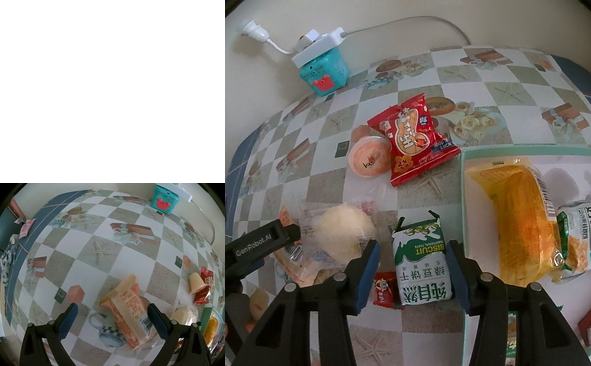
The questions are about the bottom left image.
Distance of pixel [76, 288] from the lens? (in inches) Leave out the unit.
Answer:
5.3
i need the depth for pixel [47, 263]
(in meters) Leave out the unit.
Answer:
0.144
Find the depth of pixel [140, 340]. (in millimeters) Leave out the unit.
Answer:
87
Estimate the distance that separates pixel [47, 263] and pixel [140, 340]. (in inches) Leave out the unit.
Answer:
8.5
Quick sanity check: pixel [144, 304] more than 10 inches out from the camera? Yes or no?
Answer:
no
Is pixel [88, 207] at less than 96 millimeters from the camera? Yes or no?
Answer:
no
